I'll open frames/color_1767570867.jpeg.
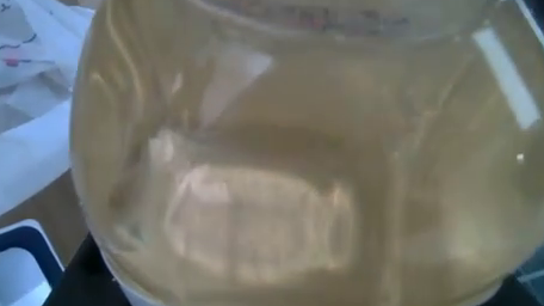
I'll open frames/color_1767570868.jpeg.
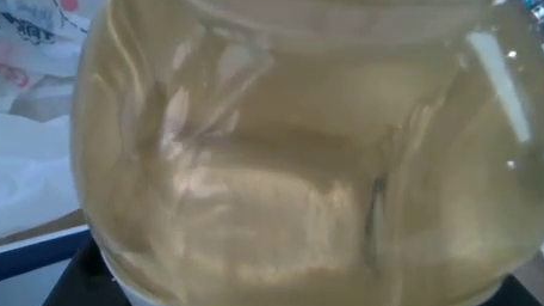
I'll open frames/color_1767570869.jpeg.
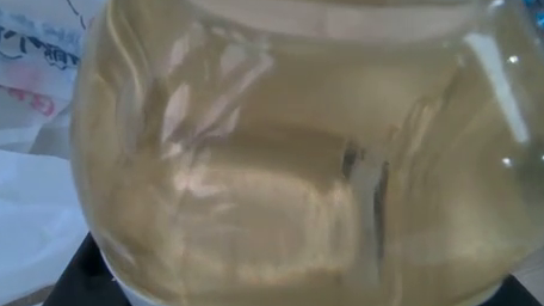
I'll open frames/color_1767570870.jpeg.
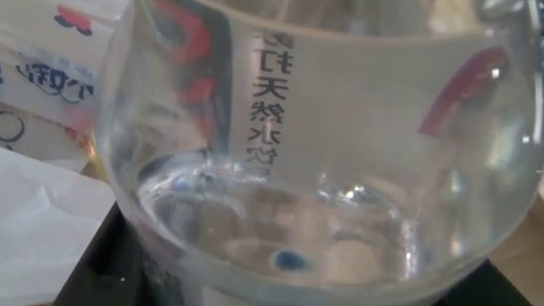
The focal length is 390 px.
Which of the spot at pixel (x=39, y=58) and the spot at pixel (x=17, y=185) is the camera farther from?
The spot at pixel (x=39, y=58).

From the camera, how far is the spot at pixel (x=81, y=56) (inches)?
11.1 in.

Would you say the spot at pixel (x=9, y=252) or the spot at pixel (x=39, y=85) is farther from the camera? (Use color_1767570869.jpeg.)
The spot at pixel (x=39, y=85).

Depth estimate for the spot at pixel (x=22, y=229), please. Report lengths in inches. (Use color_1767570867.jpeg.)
9.4 in.

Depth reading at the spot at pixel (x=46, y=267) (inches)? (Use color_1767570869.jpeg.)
5.0 in.

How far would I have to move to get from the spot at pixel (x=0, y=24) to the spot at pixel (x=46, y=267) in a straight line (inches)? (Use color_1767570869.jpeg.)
7.0 in.

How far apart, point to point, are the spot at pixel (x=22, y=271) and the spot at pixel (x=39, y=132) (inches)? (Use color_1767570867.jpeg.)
4.3 in.

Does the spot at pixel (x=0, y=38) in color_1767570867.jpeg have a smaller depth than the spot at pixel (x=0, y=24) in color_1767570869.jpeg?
No.

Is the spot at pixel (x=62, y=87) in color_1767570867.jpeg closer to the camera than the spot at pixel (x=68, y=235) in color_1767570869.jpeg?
No.

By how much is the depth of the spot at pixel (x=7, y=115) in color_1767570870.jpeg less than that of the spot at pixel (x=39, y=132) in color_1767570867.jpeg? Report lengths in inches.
2.1 in.

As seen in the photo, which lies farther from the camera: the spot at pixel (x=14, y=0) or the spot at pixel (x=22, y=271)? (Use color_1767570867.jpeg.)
The spot at pixel (x=14, y=0).

